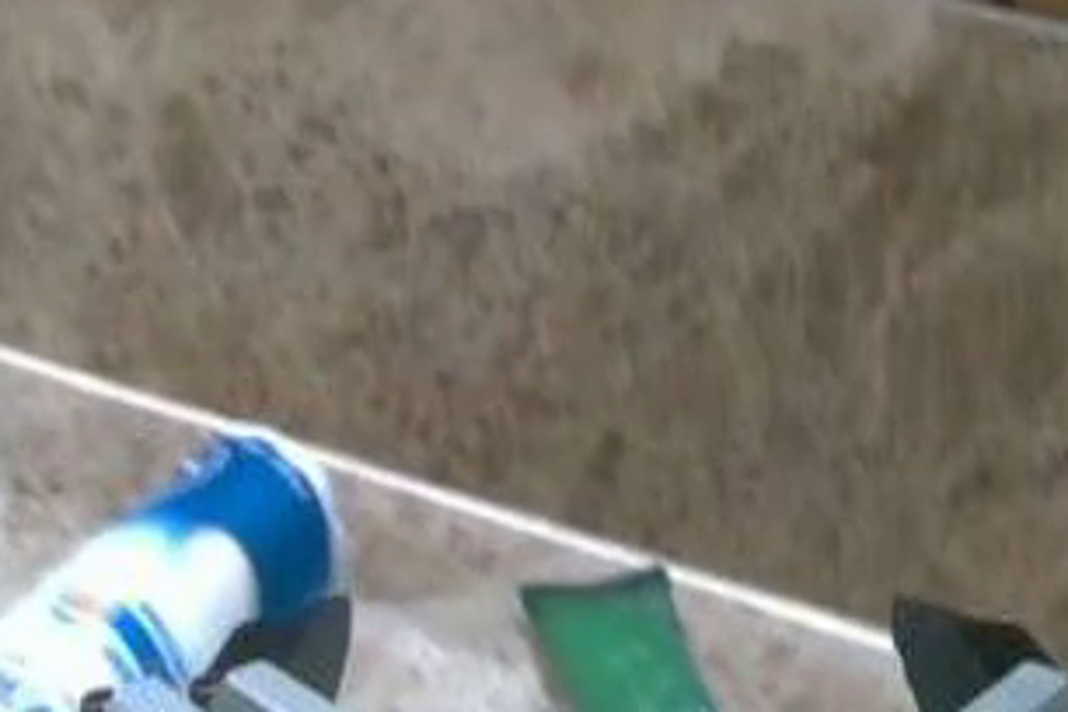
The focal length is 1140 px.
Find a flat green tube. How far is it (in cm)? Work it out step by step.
Pixel: (609, 657)
Endpoints: (557, 698), (690, 645)
Apparent size = sqrt((690 - 557)^2 + (698 - 645)^2) = 143 px
True size ≈ 3.1 cm
Depth = focal length * true size / apparent size = 1140 * 3.1 / 143 = 24.7 cm
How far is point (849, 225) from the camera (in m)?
0.275
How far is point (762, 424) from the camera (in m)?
0.290
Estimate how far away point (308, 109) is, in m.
0.304
